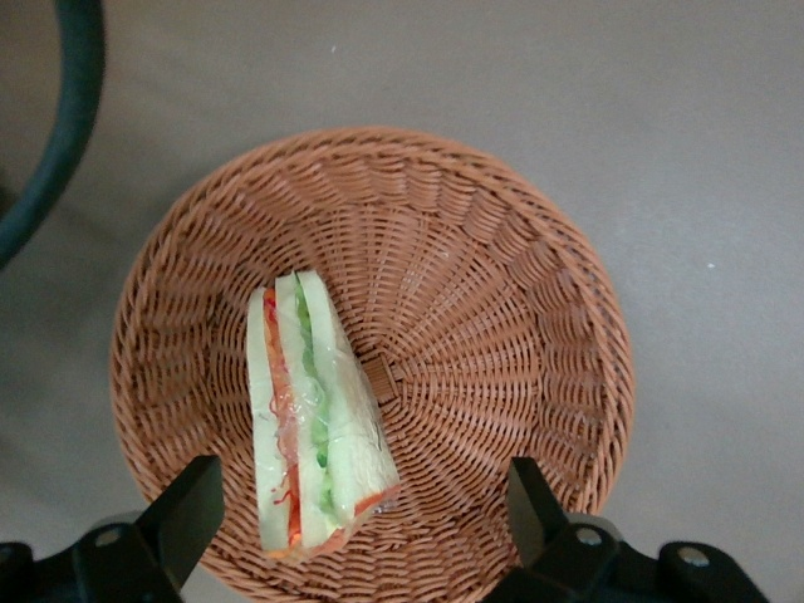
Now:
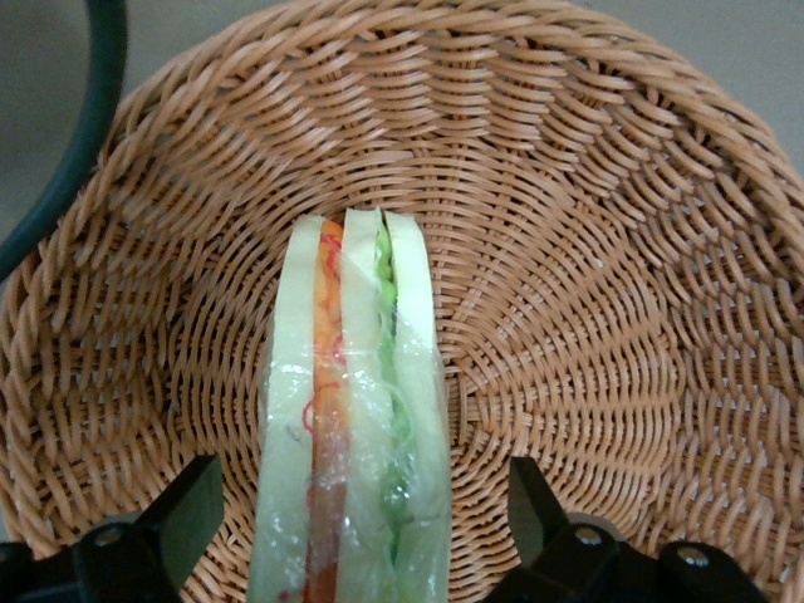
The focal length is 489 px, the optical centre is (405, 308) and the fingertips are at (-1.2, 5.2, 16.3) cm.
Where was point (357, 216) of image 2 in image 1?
[281, 282]
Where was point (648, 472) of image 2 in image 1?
[523, 425]
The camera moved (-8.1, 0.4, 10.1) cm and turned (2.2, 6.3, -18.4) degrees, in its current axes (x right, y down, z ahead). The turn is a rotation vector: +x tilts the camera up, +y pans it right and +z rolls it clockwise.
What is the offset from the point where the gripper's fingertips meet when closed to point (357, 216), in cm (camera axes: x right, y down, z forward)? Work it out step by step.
Match in image 1: (281, 282)
Lens distortion: small
With the camera's turn undone = (281, 282) rotated by (-2.2, -6.3, 18.4) degrees = (235, 252)
Disparity in x = 235 - 357 = -122 px
Pixels from centre = 235 - 405 = -170 px
Depth = (focal length * move right - pixels from centre * move ahead) / disparity = (489 * (-8.1) - (-170) * 10.1) / (-122) = (-3960.9 - (-1717)) / (-122) = -2243.9 / (-122) = 18.4 cm
Right of the camera = (x - centre x) * depth / focal length = (357 - 405) * 18.4 / 489 = -1.8 cm
Down from the camera = (y - centre y) * depth / focal length = (216 - 308) * 18.4 / 489 = -3.5 cm
From the fingertips = (right, down, depth) - fingertips = (-1.8, -3.5, 18.4) - (-1.2, 5.2, 16.3) = (-0.6, -8.7, 2.1) cm
If I closed now, would that point be between the fingertips? no
